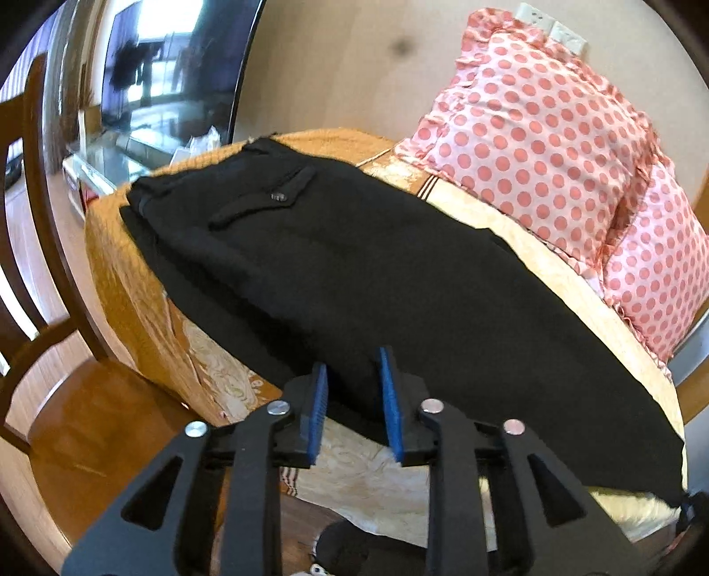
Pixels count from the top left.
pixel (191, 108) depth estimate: 56.8 cm.
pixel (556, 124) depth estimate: 33.6 cm.
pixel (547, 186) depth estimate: 38.5 cm.
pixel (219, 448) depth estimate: 6.0 cm.
